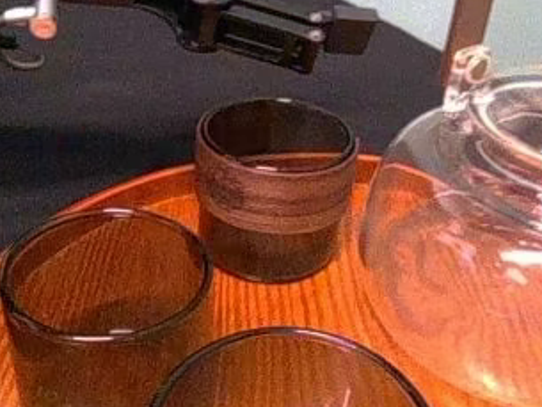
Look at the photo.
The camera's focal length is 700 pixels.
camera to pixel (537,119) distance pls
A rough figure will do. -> Roughly 26 centimetres
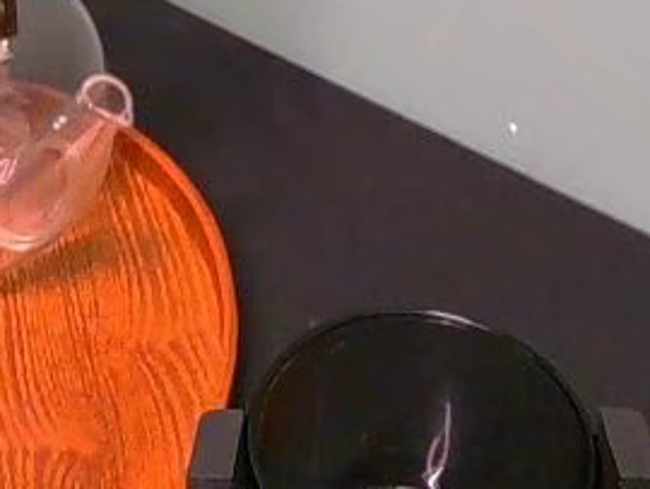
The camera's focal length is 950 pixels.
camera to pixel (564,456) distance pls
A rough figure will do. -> Roughly 18 centimetres
